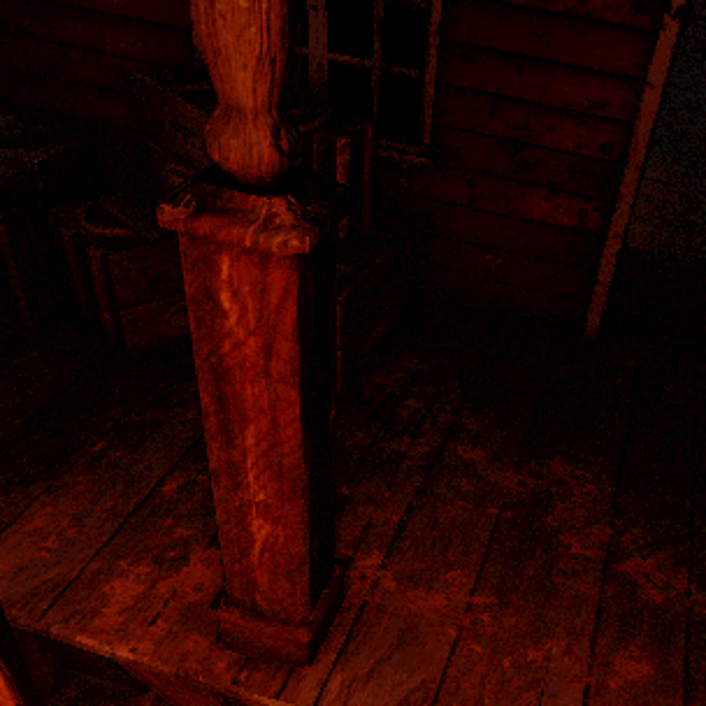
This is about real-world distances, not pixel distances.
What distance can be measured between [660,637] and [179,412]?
8.10 ft

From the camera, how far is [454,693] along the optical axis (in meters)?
2.50

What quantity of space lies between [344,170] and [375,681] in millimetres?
2356

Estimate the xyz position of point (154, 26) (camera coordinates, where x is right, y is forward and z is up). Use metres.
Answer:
(-1.07, 4.77, 1.80)

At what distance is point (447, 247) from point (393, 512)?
203 centimetres

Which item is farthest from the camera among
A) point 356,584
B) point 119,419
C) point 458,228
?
point 458,228

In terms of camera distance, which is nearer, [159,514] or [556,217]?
[159,514]

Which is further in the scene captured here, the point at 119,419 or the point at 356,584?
the point at 119,419

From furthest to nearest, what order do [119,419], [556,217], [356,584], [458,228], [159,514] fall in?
1. [458,228]
2. [556,217]
3. [119,419]
4. [159,514]
5. [356,584]

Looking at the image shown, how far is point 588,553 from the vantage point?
3.04 meters

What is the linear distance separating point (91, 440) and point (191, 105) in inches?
62.9

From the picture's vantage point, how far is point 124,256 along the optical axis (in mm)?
3886

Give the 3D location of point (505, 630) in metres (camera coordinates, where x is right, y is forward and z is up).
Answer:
(0.59, 2.72, -1.08)

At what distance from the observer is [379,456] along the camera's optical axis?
11.8ft

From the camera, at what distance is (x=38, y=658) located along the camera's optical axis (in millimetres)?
3368

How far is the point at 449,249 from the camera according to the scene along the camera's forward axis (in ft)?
15.4

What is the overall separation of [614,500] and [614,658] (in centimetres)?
90

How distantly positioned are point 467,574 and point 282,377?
57.2 inches

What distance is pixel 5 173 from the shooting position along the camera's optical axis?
13.4 ft

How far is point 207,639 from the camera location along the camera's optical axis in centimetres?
273

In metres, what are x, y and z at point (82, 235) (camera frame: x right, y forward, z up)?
(-1.30, 4.11, 0.54)

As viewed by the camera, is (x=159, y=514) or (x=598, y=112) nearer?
(x=159, y=514)

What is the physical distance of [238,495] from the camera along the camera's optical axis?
2.28 m
